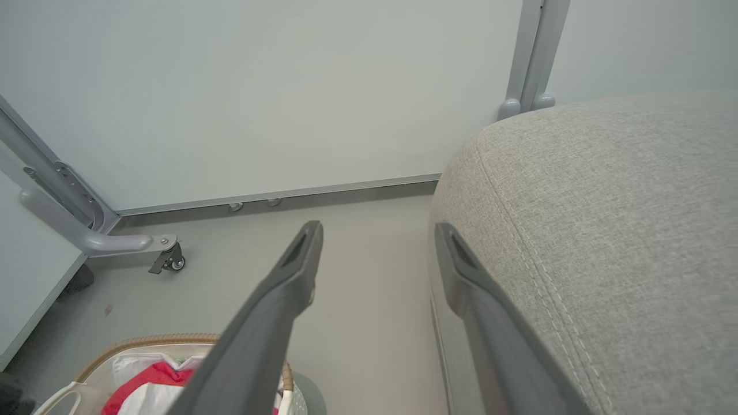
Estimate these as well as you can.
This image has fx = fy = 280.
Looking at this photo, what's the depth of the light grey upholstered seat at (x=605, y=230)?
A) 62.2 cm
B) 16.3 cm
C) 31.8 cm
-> B)
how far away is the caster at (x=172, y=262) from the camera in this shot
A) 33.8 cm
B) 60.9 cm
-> B)
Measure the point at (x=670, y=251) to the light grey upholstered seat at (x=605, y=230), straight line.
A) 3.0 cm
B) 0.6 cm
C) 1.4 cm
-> A)
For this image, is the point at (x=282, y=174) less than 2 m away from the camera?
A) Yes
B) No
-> A)
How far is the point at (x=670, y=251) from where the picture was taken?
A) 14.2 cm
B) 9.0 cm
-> A)
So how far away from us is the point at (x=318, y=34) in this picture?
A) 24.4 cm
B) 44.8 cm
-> B)
